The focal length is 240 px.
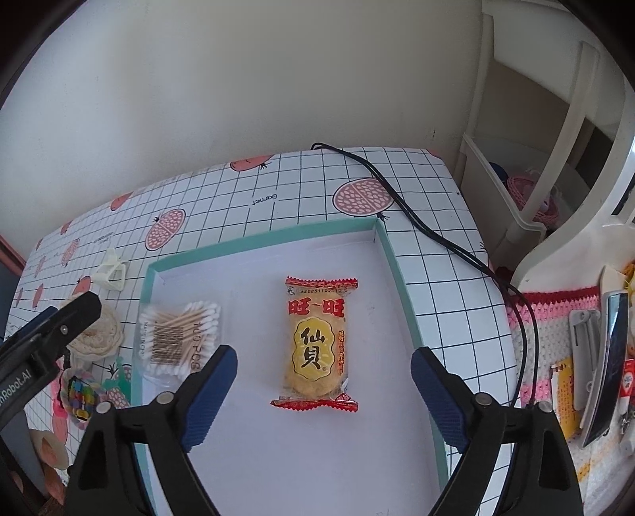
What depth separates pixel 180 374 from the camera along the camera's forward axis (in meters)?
0.150

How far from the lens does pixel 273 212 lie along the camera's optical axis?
0.258m

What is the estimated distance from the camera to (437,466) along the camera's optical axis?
11.1 cm

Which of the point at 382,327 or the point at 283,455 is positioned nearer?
the point at 283,455

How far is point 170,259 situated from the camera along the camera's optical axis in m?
0.205

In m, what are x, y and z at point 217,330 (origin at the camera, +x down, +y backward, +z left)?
(0.040, -0.178, 0.081)

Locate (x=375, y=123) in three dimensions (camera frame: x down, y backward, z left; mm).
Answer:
(-256, -336, -91)

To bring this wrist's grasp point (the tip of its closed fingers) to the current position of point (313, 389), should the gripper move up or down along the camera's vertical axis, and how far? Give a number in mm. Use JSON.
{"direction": "down", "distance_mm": 33}

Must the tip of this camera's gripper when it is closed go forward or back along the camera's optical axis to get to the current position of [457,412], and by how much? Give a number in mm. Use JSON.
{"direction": "back", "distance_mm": 69}

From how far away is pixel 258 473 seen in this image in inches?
5.25

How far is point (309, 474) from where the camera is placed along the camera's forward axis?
0.132 meters

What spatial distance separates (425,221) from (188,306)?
0.238 meters

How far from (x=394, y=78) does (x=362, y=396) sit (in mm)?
407

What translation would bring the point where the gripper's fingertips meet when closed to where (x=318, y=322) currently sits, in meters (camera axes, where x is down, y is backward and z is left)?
(-0.007, -0.032, 0.002)

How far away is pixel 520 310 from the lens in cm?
16.6

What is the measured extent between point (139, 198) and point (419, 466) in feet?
1.709

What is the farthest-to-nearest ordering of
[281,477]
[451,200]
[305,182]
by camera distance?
[305,182]
[451,200]
[281,477]

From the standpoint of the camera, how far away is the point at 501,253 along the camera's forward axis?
0.261 metres

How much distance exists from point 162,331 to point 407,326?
0.626 feet

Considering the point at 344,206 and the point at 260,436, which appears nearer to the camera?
the point at 260,436

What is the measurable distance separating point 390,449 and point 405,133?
1.421 feet

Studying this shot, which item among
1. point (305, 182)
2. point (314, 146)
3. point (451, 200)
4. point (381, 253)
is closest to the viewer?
point (381, 253)

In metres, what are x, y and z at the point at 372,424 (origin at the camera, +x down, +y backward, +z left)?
(0.102, -0.147, -0.037)

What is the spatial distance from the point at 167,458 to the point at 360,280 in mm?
183

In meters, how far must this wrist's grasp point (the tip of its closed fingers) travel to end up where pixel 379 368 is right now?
0.063

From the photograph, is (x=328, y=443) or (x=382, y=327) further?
(x=382, y=327)

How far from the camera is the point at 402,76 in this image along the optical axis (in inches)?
10.09
